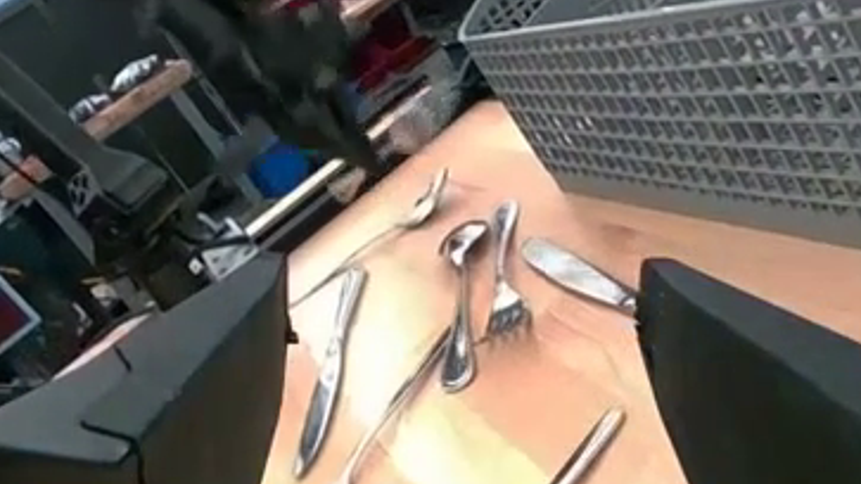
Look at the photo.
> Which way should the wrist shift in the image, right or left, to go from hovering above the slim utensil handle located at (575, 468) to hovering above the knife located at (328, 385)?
left
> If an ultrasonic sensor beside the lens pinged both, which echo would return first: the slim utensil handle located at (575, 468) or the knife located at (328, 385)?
the slim utensil handle
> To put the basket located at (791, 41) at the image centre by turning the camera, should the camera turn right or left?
right
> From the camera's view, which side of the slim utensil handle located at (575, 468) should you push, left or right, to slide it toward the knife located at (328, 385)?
right
